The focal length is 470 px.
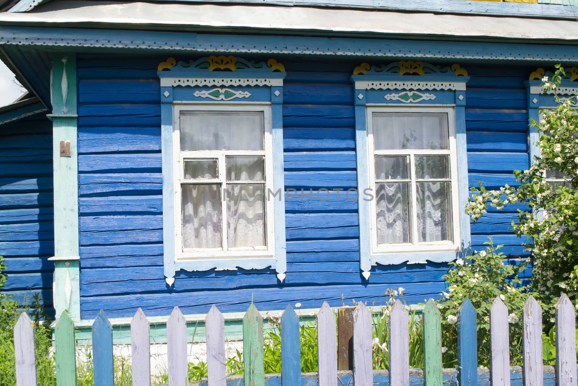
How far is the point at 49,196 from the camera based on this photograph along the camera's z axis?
618cm

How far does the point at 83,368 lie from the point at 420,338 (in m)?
2.71

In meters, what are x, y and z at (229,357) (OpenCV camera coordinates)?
(-0.50, 1.37, 3.91)

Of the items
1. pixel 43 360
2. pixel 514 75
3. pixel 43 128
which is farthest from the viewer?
pixel 43 128

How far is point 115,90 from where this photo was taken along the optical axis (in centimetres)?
453

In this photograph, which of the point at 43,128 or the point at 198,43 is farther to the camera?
the point at 43,128

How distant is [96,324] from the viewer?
2.42 metres

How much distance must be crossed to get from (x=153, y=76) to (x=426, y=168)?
9.76 feet

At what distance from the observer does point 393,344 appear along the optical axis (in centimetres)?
262

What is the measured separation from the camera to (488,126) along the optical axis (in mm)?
5055

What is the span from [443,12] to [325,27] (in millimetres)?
1658

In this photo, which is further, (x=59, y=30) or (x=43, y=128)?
(x=43, y=128)

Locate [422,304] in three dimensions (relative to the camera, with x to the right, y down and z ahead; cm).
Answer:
(131, 109, 463)

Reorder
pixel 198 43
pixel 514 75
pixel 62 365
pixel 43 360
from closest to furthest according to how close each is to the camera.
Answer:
pixel 62 365, pixel 43 360, pixel 198 43, pixel 514 75

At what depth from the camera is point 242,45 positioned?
4367mm

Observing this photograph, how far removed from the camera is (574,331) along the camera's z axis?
8.83 ft

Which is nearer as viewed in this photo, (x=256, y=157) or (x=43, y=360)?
(x=43, y=360)

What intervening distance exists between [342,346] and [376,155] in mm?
2733

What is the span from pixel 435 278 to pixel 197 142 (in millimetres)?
2808

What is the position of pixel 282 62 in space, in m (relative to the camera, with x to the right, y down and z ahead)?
(-0.07, -1.33, 4.77)

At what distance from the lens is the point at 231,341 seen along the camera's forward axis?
14.9 feet

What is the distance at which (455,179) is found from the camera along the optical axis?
4.97 m

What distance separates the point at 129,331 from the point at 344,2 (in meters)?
4.00
